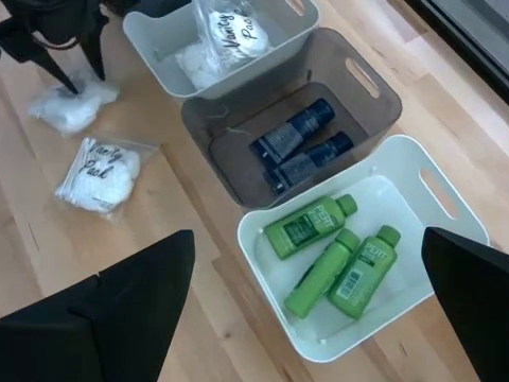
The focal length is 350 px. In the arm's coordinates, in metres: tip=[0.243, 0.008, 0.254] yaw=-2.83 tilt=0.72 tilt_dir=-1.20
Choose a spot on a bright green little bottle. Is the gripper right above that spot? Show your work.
Bright green little bottle: pixel (319, 277)
Going straight down, the gripper lands at: (307, 294)
Offset right in the image ≈ 0.012 m
Offset up in the image ≈ 0.016 m
Image right, in the arm's axes = (cos(yaw), sin(yaw)) = (cos(-2.83), sin(-2.83)) = (-0.952, -0.307)
Image up, in the arm's axes = (-sin(yaw), cos(yaw)) = (0.307, -0.952)
Move = offset right × image right + offset up × image up = 0.012 × (-0.952, -0.307) + 0.016 × (0.307, -0.952) = (-0.007, -0.019) m
Target = tip + move = (0.243, 0.008) + (-0.007, -0.019) = (0.236, -0.011) m
Length of the move = √((-0.007)² + (-0.019)²) = 0.02025 m
Lined up (within 0.02 m)? 0.02025 ≥ 0.02, so no
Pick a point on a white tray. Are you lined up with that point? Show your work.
White tray: pixel (397, 201)
Going straight down, the gripper lands at: (307, 294)
Offset right in the image ≈ 0.105 m
Offset up in the image ≈ 0.105 m
Image right, in the arm's axes = (cos(yaw), sin(yaw)) = (cos(-2.83), sin(-2.83)) = (-0.952, -0.307)
Image up, in the arm's axes = (-sin(yaw), cos(yaw)) = (0.307, -0.952)
Move = offset right × image right + offset up × image up = 0.105 × (-0.952, -0.307) + 0.105 × (0.307, -0.952) = (-0.068, -0.132) m
Target = tip + move = (0.243, 0.008) + (-0.068, -0.132) = (0.175, -0.124) m
Length of the move = √((-0.068)² + (-0.132)²) = 0.148 m
Lined up (within 0.02 m)? 0.148 ≥ 0.02, so no
